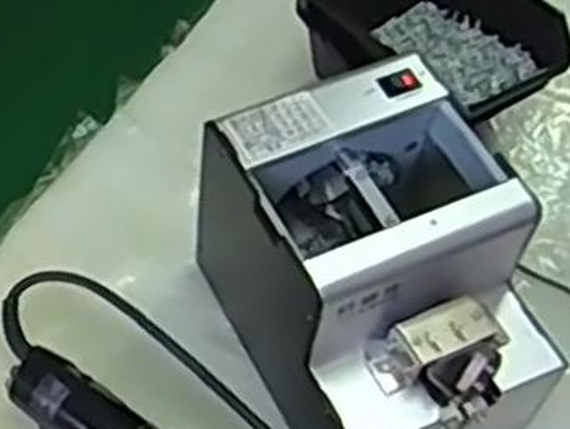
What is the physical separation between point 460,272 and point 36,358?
0.237m

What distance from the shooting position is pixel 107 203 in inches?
26.64

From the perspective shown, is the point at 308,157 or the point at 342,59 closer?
the point at 308,157

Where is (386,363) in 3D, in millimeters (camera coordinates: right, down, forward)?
(51, 76, 536)

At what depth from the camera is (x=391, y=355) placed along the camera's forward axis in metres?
0.535

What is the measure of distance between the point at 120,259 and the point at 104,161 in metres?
0.077

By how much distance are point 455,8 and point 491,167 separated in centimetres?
23.4

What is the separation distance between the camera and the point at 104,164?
69.0cm

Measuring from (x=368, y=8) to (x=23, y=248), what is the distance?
30.0cm

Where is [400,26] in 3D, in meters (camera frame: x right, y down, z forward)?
(0.077, -0.127, 0.738)

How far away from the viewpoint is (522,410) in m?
0.595

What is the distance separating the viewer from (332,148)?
0.562 meters

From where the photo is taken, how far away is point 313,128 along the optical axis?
0.543 m

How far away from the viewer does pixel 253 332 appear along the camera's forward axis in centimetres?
60.3

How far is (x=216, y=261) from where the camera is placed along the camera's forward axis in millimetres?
618

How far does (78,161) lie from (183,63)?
4.68 inches

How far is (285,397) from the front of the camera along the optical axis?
22.93 inches

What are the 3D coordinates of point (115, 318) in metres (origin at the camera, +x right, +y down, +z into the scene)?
(-0.097, 0.059, 0.588)

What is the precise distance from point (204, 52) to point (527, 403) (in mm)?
345
